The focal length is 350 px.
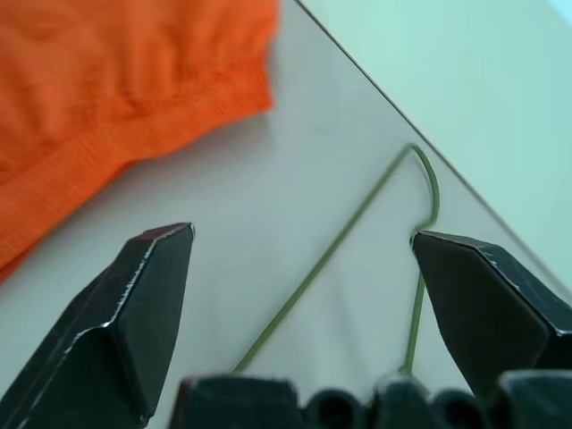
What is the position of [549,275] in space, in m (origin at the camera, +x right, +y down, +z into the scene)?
(0.219, 0.051, 0.284)

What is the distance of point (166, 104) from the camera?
164 millimetres

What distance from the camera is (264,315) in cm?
17.2

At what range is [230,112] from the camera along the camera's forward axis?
17.7 centimetres

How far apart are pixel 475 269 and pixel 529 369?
0.020m

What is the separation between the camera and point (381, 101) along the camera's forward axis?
0.273m

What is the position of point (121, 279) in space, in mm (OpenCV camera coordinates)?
(-29, 12, 65)

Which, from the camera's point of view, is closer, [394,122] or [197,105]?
[197,105]

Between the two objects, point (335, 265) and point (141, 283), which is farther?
point (335, 265)

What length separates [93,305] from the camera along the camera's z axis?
0.060 metres

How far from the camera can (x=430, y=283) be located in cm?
9.2

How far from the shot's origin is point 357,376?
180 mm

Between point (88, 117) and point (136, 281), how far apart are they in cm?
11.4

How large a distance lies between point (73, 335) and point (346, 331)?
155mm

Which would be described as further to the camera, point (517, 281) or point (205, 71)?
point (205, 71)

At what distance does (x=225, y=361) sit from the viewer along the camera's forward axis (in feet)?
0.514

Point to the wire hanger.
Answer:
(433, 177)

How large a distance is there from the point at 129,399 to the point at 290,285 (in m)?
0.125
